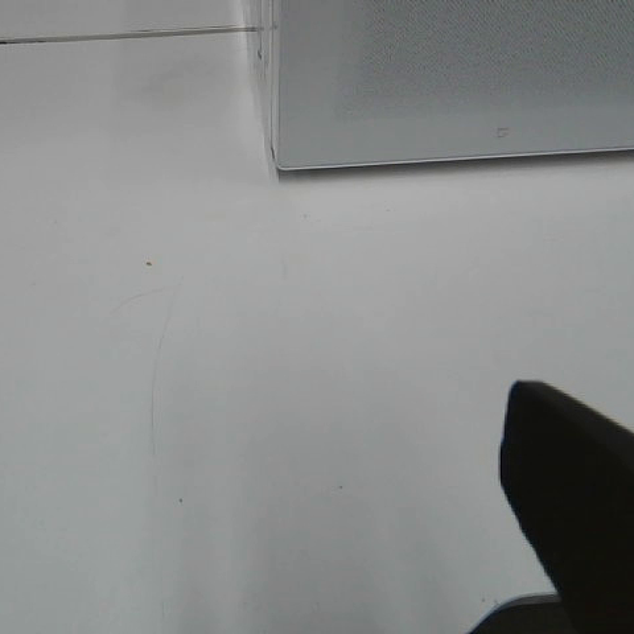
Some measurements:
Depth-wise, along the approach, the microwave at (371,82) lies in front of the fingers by 38.8 centimeters.
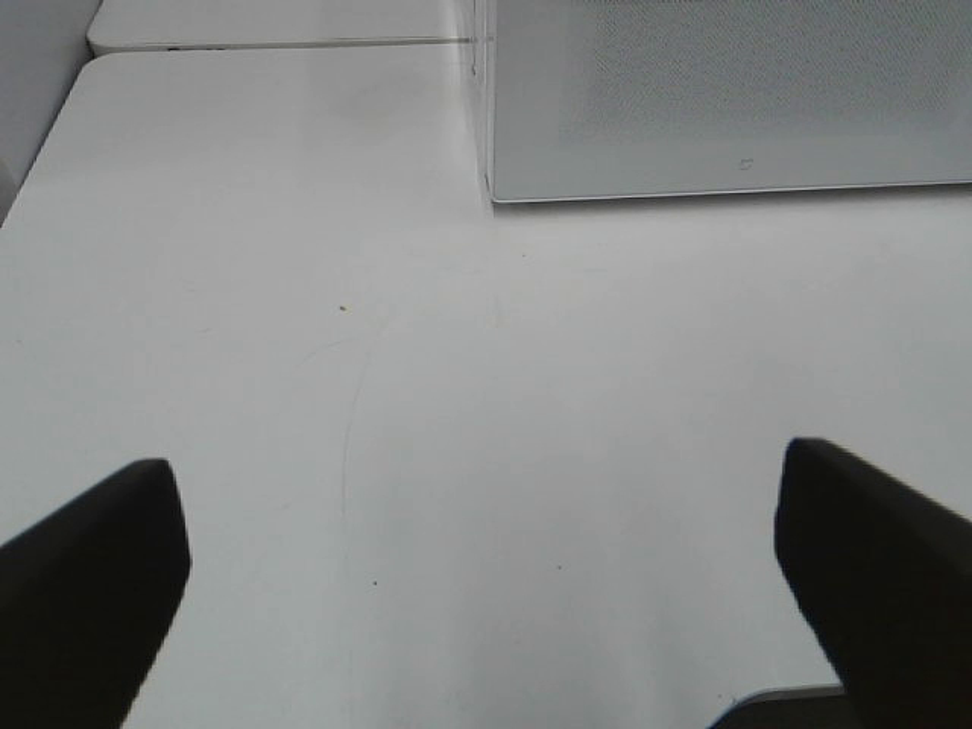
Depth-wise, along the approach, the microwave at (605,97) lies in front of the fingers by 39.3 centimeters.
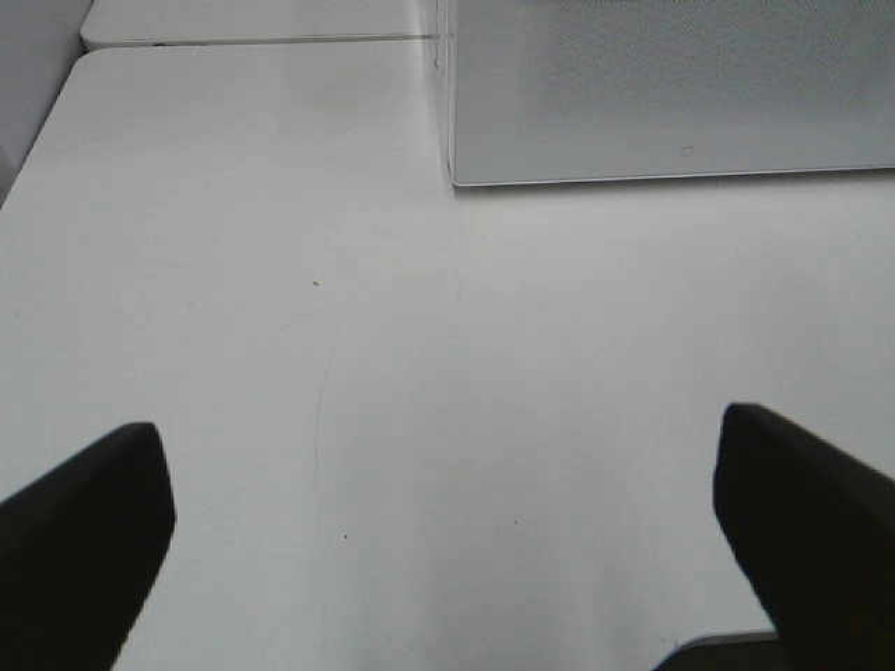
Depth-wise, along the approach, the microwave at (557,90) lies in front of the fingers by 39.3 centimeters.
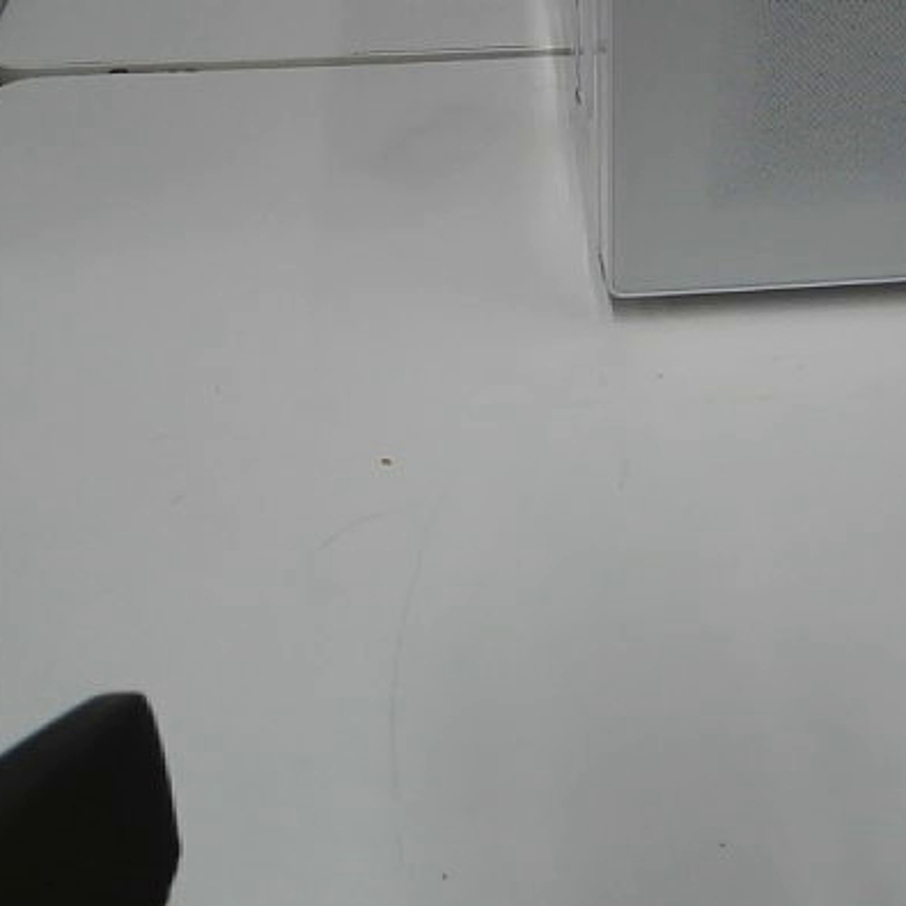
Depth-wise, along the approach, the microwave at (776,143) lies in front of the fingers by 39.2 centimeters.
